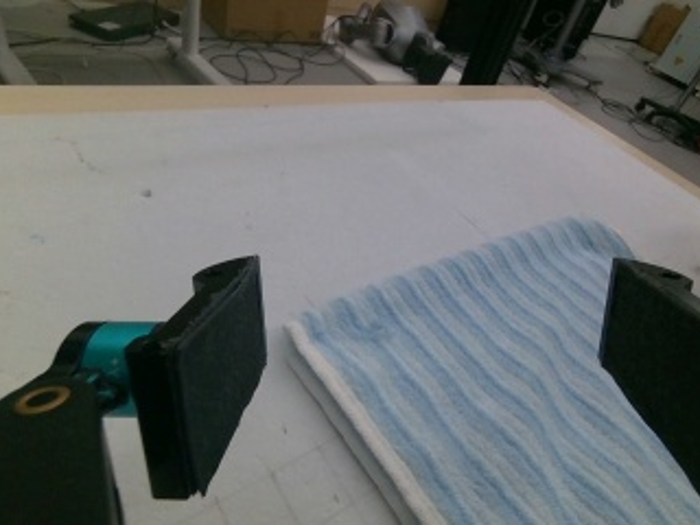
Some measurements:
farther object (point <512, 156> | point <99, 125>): Point <512, 156>.
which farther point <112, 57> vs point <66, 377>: Point <112, 57>.
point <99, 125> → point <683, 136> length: 3496 millimetres.
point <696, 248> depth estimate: 389 millimetres.
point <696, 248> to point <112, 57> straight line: 2007 millimetres.
